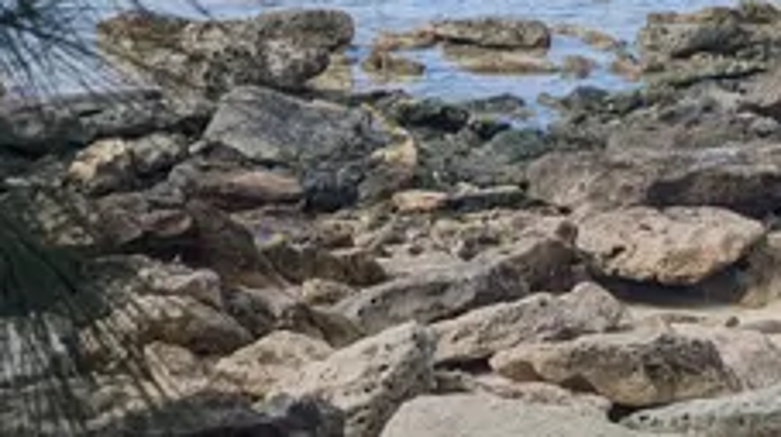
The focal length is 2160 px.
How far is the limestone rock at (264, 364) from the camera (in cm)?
631.1
